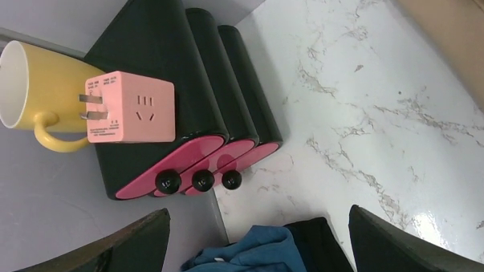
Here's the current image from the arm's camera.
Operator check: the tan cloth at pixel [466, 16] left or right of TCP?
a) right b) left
a
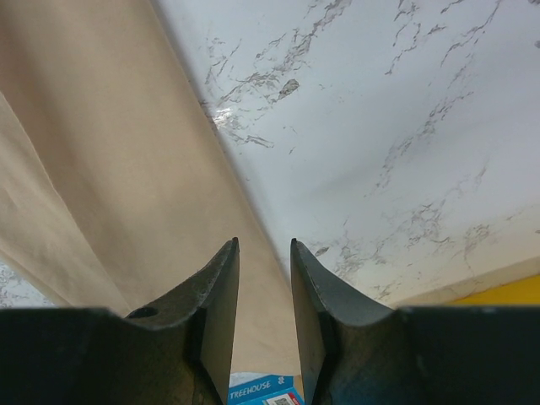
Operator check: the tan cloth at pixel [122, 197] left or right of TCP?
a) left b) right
a
